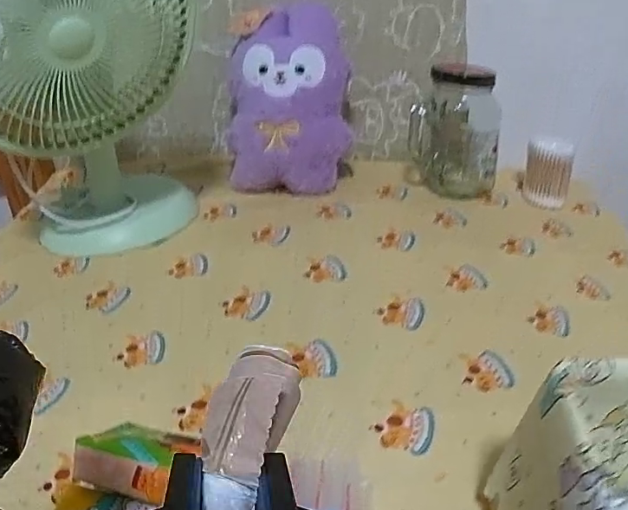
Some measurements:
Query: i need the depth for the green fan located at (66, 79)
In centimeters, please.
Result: Approximately 36.7 centimeters
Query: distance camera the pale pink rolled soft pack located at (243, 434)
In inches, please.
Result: Approximately 4.4 inches
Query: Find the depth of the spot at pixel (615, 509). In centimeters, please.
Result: Approximately 13.2 centimeters
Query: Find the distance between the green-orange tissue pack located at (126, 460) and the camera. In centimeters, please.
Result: Approximately 21.7 centimeters
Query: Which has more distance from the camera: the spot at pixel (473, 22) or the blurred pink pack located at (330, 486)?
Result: The spot at pixel (473, 22)
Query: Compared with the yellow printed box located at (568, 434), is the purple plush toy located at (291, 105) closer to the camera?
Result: Nope
